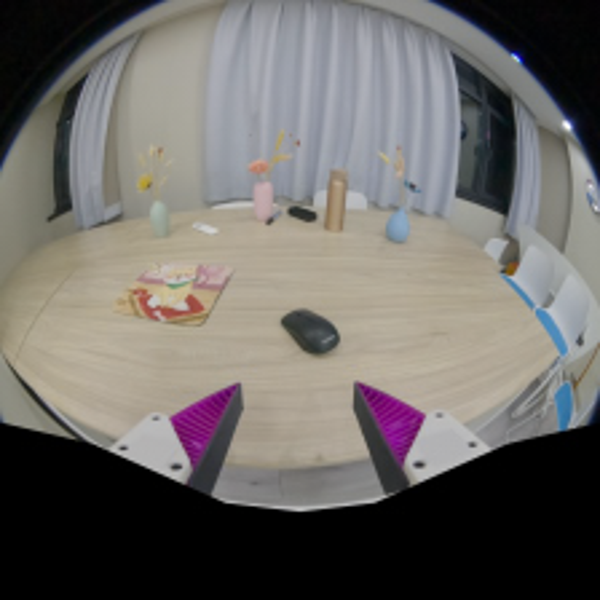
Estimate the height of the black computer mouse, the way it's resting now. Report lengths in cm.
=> 3.2
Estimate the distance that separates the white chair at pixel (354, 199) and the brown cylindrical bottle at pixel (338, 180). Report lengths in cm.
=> 77.2
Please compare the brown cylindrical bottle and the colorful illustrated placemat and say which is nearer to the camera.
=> colorful illustrated placemat
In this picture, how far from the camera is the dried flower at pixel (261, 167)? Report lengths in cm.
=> 68.5
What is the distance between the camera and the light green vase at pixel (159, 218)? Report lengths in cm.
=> 65.1
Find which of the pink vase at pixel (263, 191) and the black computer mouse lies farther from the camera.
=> pink vase
